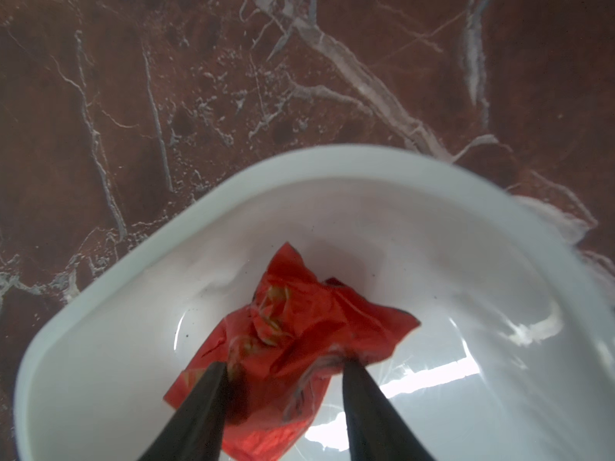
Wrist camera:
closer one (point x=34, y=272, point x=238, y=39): Point x=238, y=39.
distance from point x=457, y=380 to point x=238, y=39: 0.168 m.
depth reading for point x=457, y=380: 0.116 m.
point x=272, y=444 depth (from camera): 0.088 m.
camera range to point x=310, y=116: 0.113 m.
